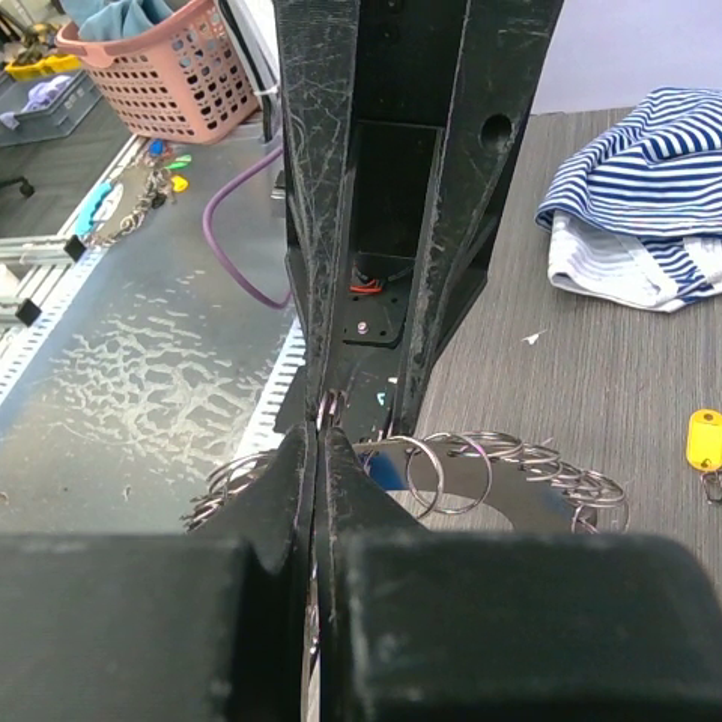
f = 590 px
how much left or right till im lined up with the yellow tag at (706, 424)
Report lengths in cm.
right by 26.7
How far ahead along the tool axis is the yellow tag at (706, 424) from the TCP (cm)?
14.9
